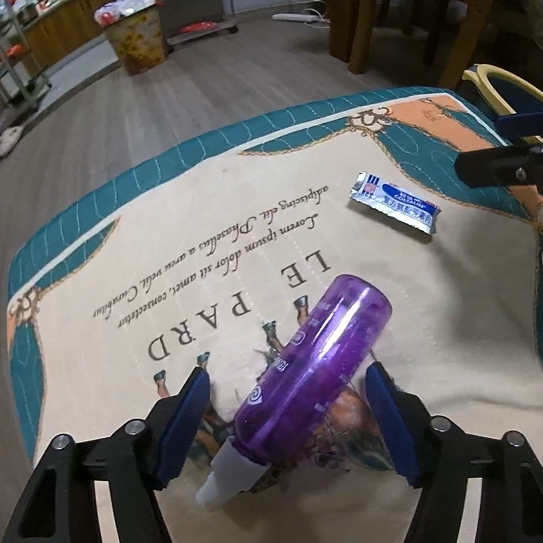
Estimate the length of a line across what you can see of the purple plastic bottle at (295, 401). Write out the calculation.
Actual span ~ 3.1 cm
Edges: (261, 377), (322, 420)
Span in pixels = sqrt((322 - 261)**2 + (420 - 377)**2) = 75 px
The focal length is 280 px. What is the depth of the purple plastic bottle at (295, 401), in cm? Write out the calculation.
Depth = focal length * actual span / span in pixels = 280 * 3.1 / 75 = 11.6 cm
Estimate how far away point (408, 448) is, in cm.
7.0
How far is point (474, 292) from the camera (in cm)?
14.1
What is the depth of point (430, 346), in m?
0.133
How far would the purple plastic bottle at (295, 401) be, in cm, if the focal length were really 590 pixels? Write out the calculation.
Depth = focal length * actual span / span in pixels = 590 * 3.1 / 75 = 24.4 cm
